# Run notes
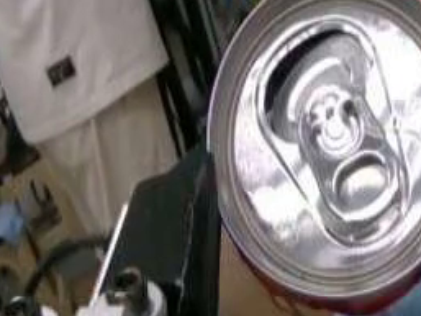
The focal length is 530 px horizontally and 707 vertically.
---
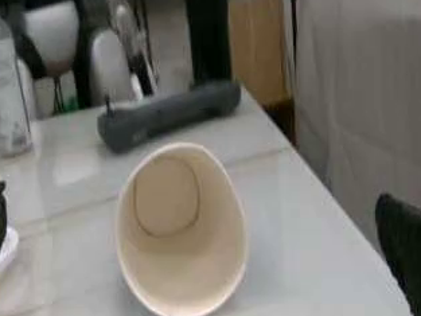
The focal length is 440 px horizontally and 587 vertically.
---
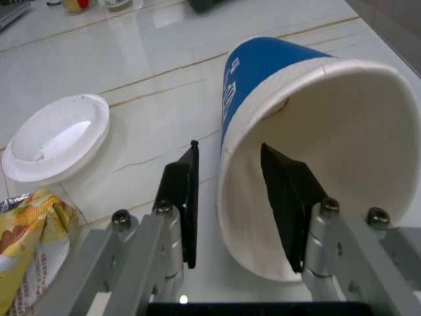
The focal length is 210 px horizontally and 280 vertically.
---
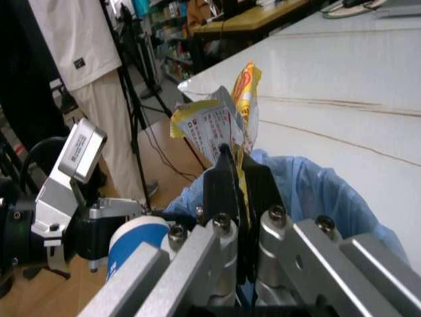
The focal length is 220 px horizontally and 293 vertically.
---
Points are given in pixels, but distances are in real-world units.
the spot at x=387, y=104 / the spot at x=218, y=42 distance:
2.039 meters
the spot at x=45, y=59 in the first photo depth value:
0.985 meters
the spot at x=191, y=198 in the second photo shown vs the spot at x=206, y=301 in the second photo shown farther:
the spot at x=191, y=198 in the second photo shown
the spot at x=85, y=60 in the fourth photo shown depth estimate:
1.038 meters
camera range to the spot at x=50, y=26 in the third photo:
0.461 meters
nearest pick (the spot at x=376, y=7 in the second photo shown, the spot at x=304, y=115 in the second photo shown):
the spot at x=376, y=7 in the second photo shown
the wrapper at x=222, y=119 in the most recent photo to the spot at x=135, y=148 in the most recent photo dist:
1.302 meters
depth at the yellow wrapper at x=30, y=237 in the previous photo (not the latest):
0.117 meters
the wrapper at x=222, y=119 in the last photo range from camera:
0.137 meters
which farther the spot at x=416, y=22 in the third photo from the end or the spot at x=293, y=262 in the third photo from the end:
the spot at x=416, y=22 in the third photo from the end
